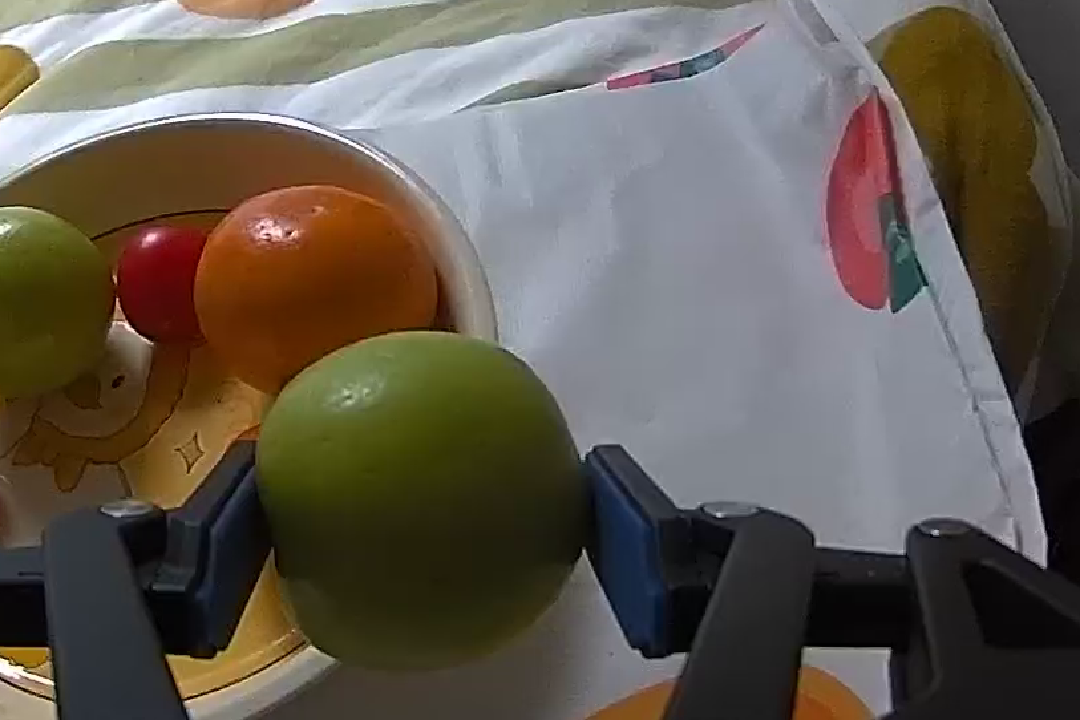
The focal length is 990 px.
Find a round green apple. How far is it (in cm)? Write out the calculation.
Location: (419, 458)
Endpoints: (271, 532), (580, 463)
Size in pixels = sqrt((580 - 271)**2 + (532 - 463)**2) = 317 px
True size ~ 4.1 cm
Depth = focal length * true size / size in pixels = 990 * 4.1 / 317 = 12.8 cm
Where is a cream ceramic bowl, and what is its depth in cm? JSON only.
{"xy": [145, 423], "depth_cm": 27.3}
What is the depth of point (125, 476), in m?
0.262
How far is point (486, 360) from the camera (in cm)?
12.8
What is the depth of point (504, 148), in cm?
33.3
